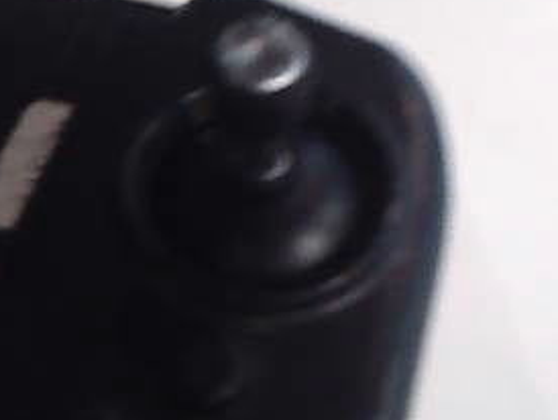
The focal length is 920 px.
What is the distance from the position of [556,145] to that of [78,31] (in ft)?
0.236

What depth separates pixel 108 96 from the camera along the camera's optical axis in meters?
0.104

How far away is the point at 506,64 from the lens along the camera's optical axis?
0.490 ft

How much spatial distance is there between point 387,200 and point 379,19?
70mm

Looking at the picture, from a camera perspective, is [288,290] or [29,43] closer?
[288,290]

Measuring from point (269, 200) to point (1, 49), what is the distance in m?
0.046

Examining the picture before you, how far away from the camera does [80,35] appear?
116 millimetres

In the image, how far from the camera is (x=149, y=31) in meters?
0.114

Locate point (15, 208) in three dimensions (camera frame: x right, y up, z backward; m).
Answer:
(-0.029, 0.000, -0.101)

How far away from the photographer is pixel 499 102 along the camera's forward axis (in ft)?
0.477

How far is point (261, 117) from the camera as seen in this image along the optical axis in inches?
3.62

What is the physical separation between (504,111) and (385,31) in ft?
0.078

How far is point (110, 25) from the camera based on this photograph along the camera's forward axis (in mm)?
117

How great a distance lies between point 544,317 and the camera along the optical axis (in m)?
0.126

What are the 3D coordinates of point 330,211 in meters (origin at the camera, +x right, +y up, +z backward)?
(0.005, 0.000, -0.090)

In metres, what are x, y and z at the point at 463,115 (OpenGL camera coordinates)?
(0.028, 0.014, -0.144)

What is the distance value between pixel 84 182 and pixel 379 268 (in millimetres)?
32

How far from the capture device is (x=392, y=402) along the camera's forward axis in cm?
8.1
